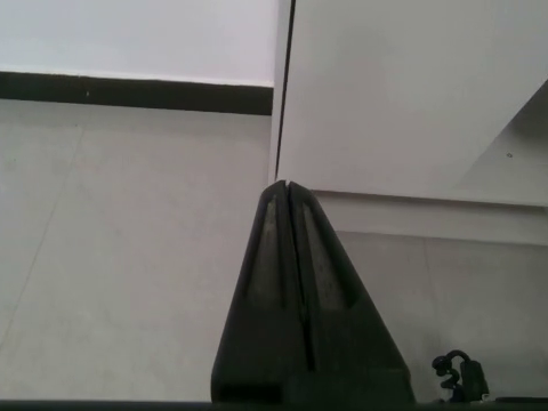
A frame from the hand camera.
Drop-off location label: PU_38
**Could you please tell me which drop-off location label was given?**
The drop-off location label is PU_38.

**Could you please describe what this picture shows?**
A black two-fingered gripper points toward a white cabinet-like piece of furniture on a pale tiled floor, with a white wall and dark baseboard behind.

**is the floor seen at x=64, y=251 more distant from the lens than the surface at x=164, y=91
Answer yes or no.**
No.

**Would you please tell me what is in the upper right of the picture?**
It is a white panel that looks like part of a cabinet.

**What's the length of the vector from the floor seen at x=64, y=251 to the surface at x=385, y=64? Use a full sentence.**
A straight line from the floor seen at x=64, y=251 to the surface at x=385, y=64 would be 593 millimetres long.

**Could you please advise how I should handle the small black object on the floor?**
Gently, with a light grip.

